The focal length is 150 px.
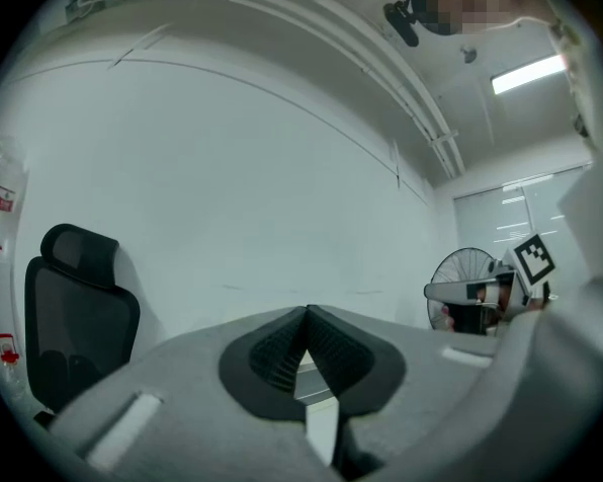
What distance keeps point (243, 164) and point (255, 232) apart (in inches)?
12.37

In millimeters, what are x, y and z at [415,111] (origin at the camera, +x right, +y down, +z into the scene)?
(1112, -1256, 973)

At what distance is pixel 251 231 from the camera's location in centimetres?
61.7

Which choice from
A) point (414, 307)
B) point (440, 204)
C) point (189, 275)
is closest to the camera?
point (189, 275)

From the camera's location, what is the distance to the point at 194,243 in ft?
1.669

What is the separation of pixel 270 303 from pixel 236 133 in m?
0.800

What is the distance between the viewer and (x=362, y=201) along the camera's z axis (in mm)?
975

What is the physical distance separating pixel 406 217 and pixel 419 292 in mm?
813

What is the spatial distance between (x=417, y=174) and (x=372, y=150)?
110.1cm

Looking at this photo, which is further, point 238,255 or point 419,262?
point 419,262

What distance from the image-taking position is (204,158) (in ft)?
1.759

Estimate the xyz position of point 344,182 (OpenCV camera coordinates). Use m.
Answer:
(0.274, -0.371, 0.908)

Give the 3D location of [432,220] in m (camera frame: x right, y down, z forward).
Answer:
(1.866, -0.275, 1.746)

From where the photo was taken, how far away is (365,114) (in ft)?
4.003

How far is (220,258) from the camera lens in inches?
21.63

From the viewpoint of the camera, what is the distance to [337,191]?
2.848ft

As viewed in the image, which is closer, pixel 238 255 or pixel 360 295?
pixel 238 255

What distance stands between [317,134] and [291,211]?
0.574m

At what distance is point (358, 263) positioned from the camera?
896 millimetres

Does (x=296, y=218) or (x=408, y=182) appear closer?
(x=296, y=218)

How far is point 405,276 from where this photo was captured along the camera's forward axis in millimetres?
1181

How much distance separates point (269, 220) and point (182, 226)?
0.351 meters

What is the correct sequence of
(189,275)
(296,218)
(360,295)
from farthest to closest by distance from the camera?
(360,295) > (296,218) > (189,275)
